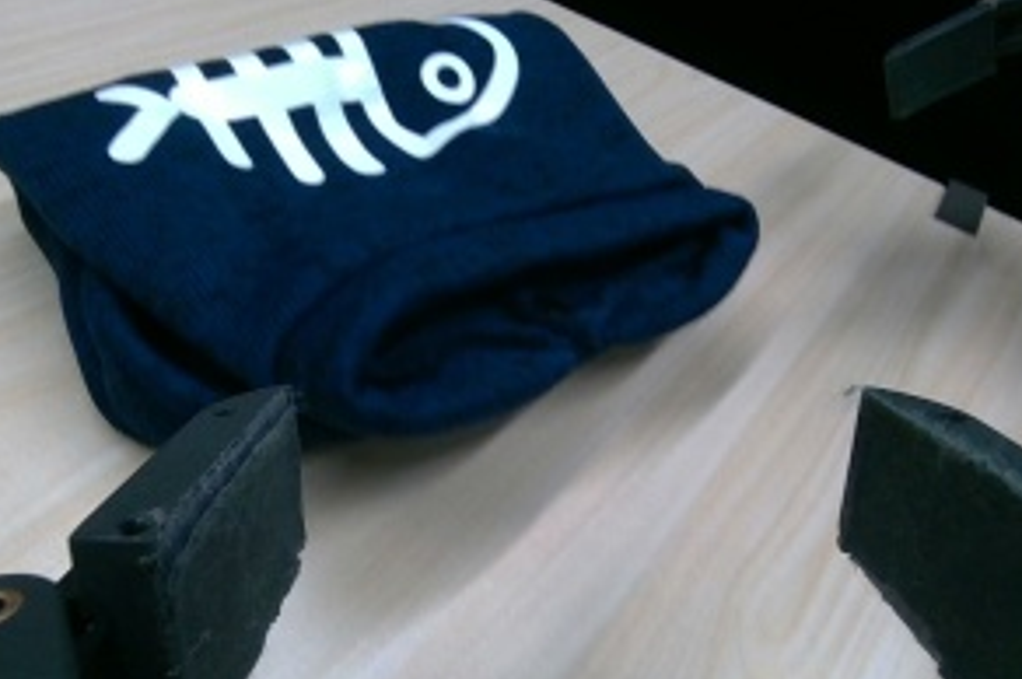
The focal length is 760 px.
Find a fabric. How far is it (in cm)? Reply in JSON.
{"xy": [365, 215], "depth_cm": 21.1}
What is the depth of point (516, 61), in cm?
28.6
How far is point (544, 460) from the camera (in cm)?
21.9
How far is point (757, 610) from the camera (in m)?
0.20
